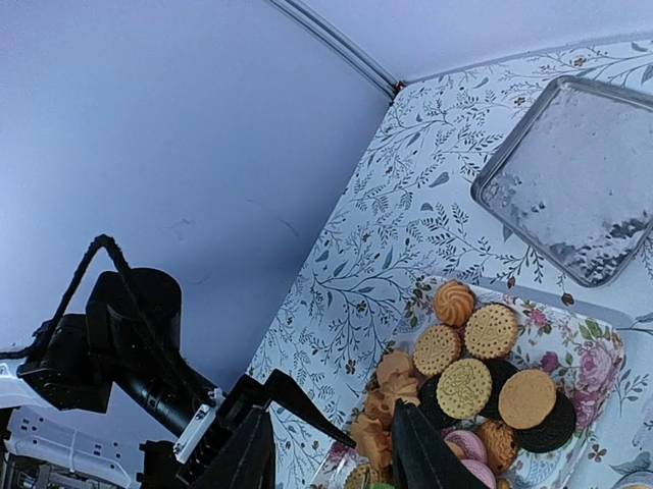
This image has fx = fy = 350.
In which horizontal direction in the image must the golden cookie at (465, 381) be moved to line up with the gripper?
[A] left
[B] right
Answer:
A
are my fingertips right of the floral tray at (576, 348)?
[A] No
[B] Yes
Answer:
A
